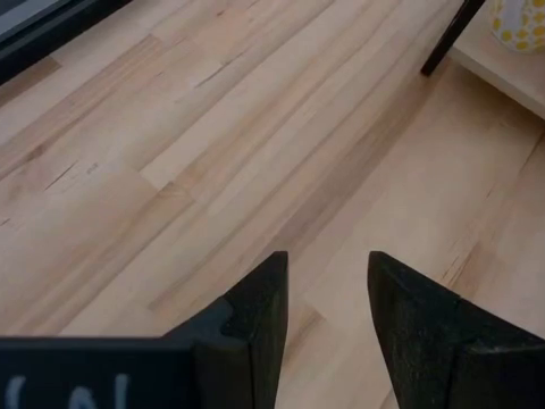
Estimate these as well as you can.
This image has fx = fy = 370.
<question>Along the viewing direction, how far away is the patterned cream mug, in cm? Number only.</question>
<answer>31.2</answer>
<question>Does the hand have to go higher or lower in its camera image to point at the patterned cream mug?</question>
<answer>up</answer>
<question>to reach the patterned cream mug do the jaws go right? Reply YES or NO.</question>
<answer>YES</answer>
